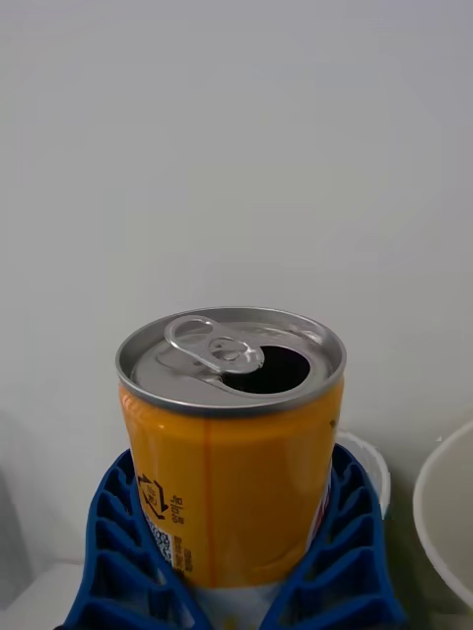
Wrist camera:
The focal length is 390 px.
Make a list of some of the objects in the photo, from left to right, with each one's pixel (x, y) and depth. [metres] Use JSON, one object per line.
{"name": "white plastic cup", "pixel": [372, 462], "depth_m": 0.333}
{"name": "white plastic cup", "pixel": [442, 498], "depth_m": 0.277}

